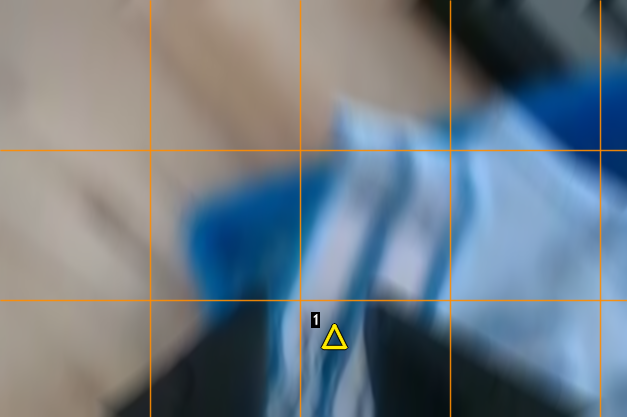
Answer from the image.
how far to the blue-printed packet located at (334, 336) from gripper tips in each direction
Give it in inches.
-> Right: 0.2 inches, down: 0.6 inches, forward: 0.6 inches
